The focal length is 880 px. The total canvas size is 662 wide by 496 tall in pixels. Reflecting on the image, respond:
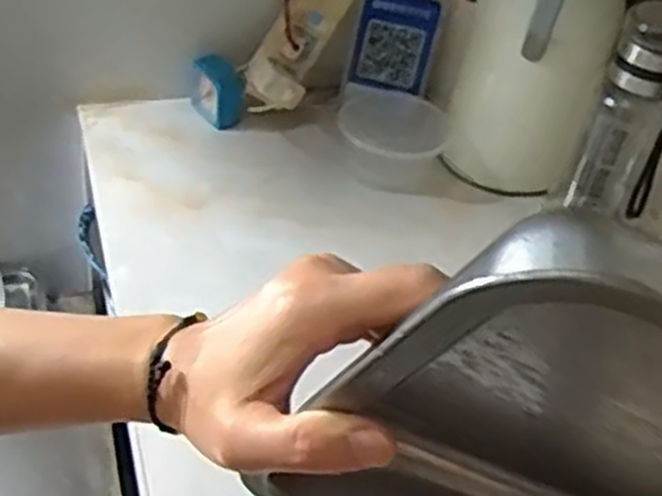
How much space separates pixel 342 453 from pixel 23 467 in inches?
28.51

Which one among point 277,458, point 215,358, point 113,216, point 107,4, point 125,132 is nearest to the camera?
point 277,458

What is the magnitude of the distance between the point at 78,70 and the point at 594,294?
3.389ft

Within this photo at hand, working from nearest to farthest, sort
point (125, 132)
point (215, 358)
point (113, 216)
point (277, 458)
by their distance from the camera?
1. point (277, 458)
2. point (215, 358)
3. point (113, 216)
4. point (125, 132)

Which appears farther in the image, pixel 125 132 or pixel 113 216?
pixel 125 132

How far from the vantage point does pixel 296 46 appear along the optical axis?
3.018 feet

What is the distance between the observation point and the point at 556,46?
86.6 centimetres

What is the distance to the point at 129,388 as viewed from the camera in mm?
328

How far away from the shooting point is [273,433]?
0.915 feet

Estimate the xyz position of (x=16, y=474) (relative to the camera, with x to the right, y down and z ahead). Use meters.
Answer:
(-0.333, 0.240, 0.887)

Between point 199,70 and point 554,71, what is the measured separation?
368 mm

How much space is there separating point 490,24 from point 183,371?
66.6cm

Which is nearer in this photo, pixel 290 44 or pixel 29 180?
pixel 290 44

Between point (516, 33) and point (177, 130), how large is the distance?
36.8 cm

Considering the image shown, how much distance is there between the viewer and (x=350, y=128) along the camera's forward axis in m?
0.915

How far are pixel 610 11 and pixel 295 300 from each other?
65.4 centimetres

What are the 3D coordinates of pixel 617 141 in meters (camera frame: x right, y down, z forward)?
(0.255, -0.094, 0.826)

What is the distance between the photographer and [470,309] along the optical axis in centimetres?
21.9

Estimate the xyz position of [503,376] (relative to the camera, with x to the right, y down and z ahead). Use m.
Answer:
(0.063, 0.048, 0.331)

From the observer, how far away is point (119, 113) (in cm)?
95.6

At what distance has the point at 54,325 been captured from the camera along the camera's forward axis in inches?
13.36

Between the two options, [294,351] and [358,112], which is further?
[358,112]

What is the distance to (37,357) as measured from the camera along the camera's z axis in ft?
1.068
